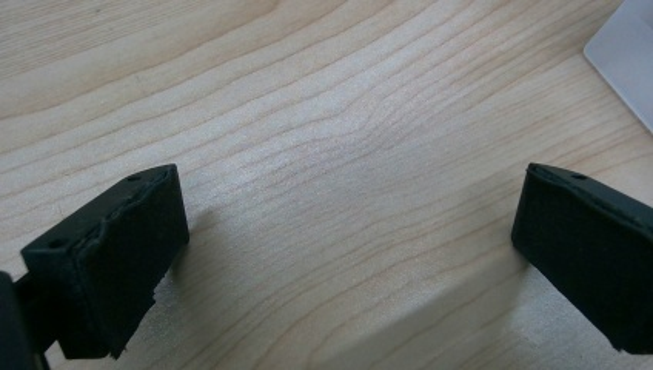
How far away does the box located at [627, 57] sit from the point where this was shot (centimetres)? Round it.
It's about 11 cm away.
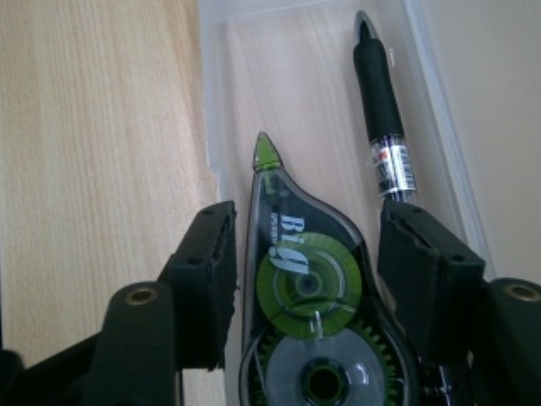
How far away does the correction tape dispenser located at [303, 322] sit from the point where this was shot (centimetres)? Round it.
It's about 9 cm away.
